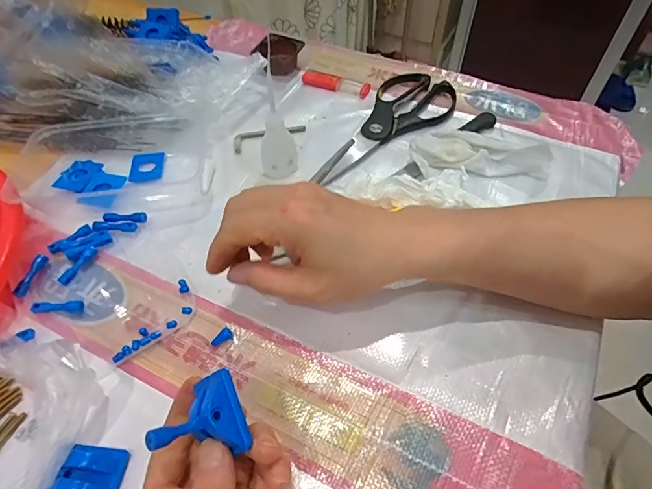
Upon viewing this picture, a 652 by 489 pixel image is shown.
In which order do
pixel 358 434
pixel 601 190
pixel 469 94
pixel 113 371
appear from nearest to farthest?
pixel 358 434
pixel 113 371
pixel 601 190
pixel 469 94

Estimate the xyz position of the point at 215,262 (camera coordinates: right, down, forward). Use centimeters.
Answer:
(-7.3, 1.2, 27.8)

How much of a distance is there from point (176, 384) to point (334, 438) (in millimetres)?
115

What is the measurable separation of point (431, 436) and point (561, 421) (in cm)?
8.7

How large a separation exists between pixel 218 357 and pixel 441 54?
1.979 m

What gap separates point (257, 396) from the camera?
0.934 feet

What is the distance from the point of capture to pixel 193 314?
0.324 metres

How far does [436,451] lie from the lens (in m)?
0.261

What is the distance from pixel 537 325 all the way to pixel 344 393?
0.154 m

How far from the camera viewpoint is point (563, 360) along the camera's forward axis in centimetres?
29.5

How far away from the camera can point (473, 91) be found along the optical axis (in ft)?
1.638

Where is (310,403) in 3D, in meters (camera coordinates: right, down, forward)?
(-0.010, 0.106, 0.282)

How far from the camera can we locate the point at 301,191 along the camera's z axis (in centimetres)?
26.4

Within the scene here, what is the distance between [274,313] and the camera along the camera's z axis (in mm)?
323

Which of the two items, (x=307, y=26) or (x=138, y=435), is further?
(x=307, y=26)

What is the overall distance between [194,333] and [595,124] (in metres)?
0.463

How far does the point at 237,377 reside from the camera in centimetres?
29.3

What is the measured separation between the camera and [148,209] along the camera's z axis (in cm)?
39.0

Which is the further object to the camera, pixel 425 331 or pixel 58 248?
pixel 58 248

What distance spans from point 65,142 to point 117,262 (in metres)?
0.175

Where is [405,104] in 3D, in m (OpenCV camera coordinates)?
(0.091, -0.160, 0.479)

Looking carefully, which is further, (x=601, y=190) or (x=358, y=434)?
(x=601, y=190)

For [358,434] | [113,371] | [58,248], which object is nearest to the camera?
[358,434]
